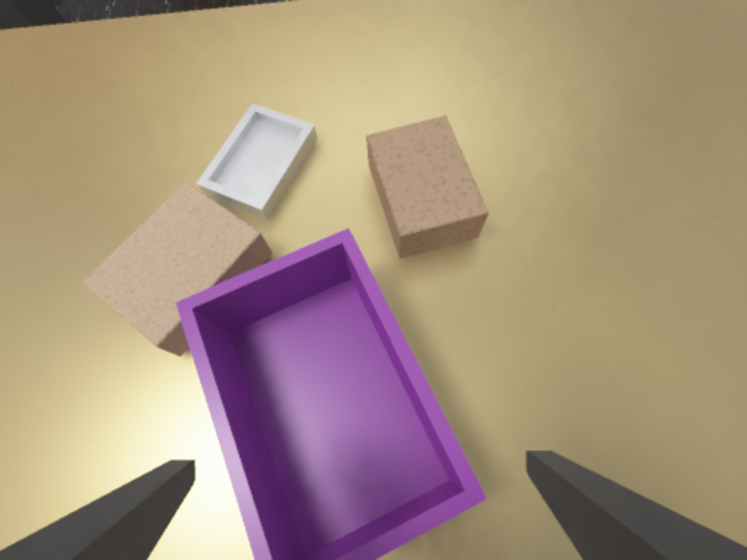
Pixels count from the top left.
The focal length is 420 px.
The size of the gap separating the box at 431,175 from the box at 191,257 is 8.1 cm.
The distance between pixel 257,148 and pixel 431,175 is 13.6 cm.
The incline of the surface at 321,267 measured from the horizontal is 90 degrees.
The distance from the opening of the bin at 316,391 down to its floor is 5.2 cm.
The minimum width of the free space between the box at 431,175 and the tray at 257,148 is 4.7 cm.
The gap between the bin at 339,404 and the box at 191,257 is 0.8 cm.
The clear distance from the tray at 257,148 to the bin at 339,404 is 6.3 cm.
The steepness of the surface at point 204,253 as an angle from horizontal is 0 degrees.
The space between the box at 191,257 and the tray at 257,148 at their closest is 0.7 cm.
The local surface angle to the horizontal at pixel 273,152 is 0 degrees.
